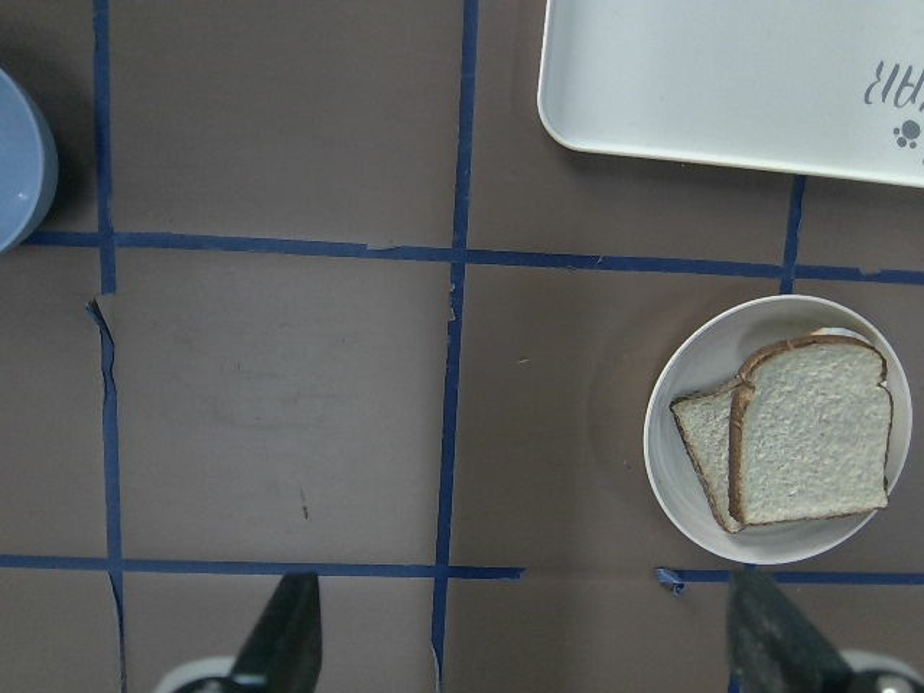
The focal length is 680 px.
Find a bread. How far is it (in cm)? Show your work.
Location: (810, 417)
Endpoints: (810, 335), (810, 517)
Size in pixels = 517 - 335 = 182 px
True size: about 13.0 cm
Distance from the camera = focal length * true size / size in pixels = 680 * 13.0 / 182 = 48.6 cm
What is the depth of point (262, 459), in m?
0.490
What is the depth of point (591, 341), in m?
0.486
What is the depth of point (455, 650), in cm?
53.3
